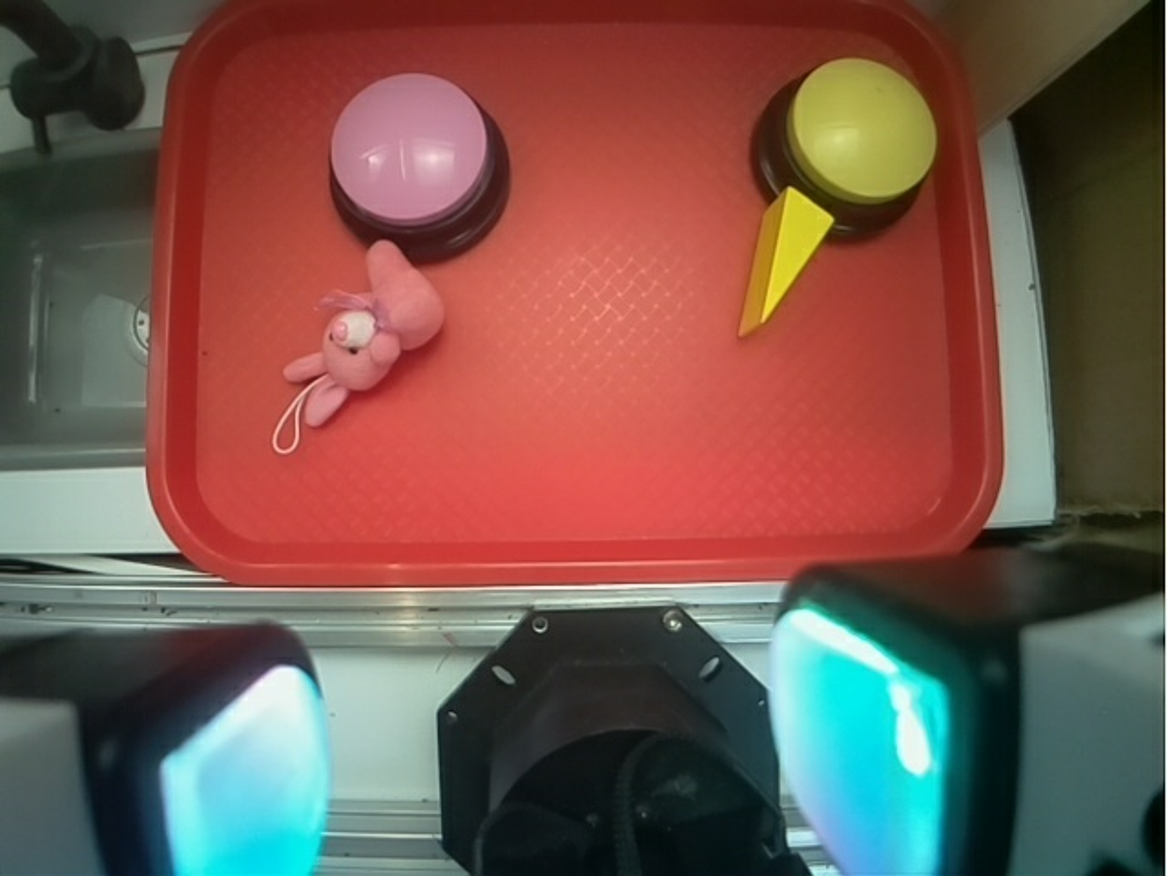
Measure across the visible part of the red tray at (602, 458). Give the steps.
Physical size ~ 41.9 cm
Edges: (154, 292), (991, 292)
Apparent size = 991 - 154 = 837 px
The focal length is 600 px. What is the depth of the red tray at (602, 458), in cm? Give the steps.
Distance = focal length * physical size / apparent size = 600 * 41.9 / 837 = 30.0 cm
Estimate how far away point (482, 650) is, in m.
0.29
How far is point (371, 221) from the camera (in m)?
0.28
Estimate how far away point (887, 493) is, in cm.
29.6
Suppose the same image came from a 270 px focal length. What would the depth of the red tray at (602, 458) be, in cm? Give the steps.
Distance = focal length * physical size / apparent size = 270 * 41.9 / 837 = 13.5 cm
